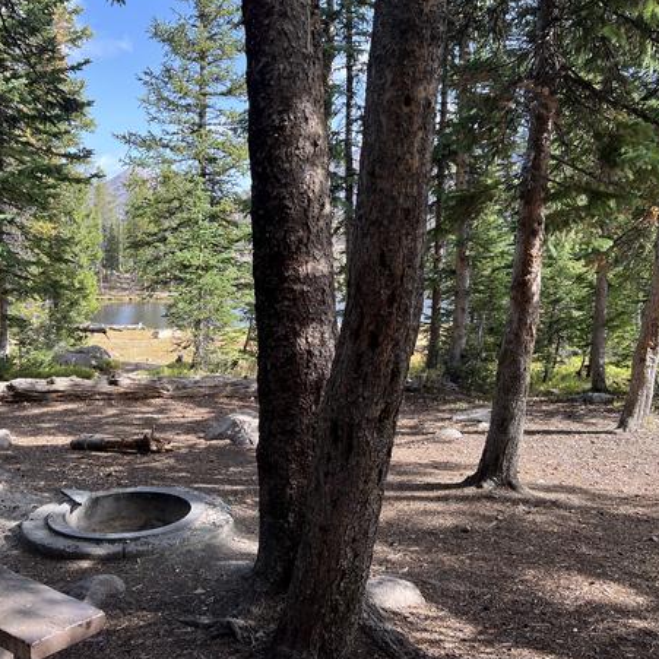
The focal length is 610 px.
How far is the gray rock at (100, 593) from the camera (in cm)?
376.3
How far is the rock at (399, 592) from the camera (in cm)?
374.6
